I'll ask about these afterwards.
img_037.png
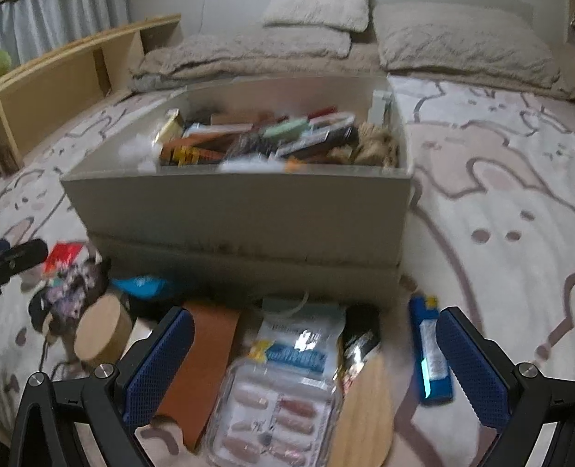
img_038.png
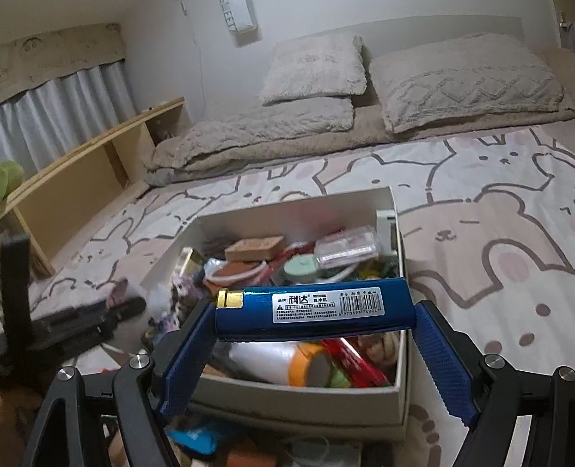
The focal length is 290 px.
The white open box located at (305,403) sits 0.16 m from the camera.
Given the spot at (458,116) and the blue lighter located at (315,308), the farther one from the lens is the spot at (458,116).
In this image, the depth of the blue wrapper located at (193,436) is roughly 0.21 m.
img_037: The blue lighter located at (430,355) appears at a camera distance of 0.16 m.
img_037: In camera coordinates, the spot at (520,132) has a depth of 0.39 m.
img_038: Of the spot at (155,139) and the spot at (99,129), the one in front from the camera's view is the spot at (99,129).
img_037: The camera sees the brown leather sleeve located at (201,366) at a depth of 0.17 m.
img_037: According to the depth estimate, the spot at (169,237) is 0.21 m from the camera.
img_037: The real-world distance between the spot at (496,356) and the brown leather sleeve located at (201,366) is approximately 0.17 m.
